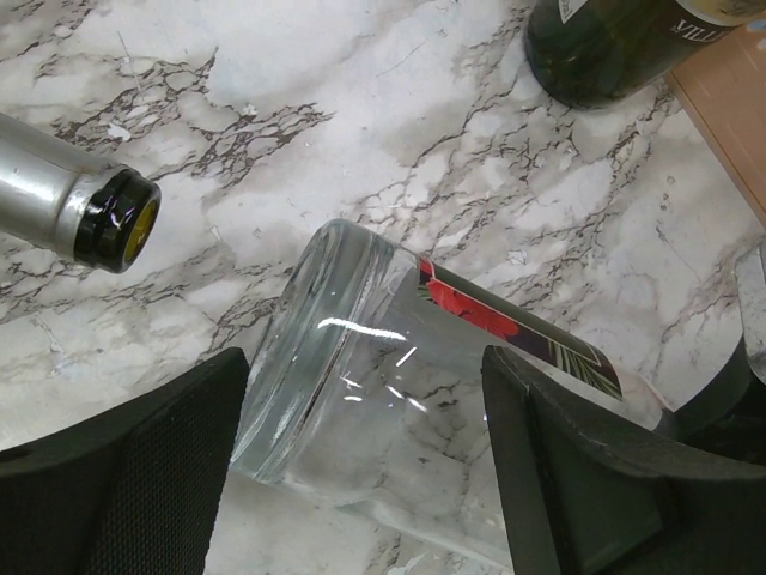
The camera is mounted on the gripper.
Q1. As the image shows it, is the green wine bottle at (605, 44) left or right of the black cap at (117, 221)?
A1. Right.

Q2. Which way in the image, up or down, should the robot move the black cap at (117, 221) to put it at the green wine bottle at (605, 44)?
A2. Up.

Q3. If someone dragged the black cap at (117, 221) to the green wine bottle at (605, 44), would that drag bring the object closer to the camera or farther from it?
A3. Farther.

